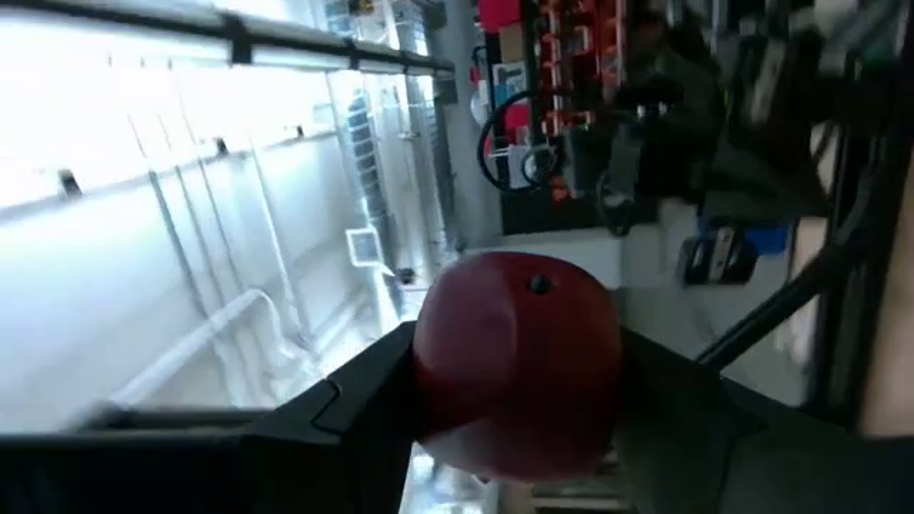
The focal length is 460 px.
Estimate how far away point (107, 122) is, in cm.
218.8
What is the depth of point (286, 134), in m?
3.370
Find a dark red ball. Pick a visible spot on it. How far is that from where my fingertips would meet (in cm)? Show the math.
Where the fingertips would meet: pixel (504, 337), depth ≈ 10.9 cm
Dark red ball: pixel (516, 344), depth ≈ 8.0 cm
Ahead = object depth − fingertip depth = 8.0 − 10.9 = -2.9 cm
Right of the fingertips ≈ -0.1 cm
Down from the fingertips ≈ -0.4 cm
Total distance = √(ahead² + right² + down²) = √((-2.9)² + (-0.1)² + (-0.4)²) = 2.9 cm
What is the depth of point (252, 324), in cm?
304.0
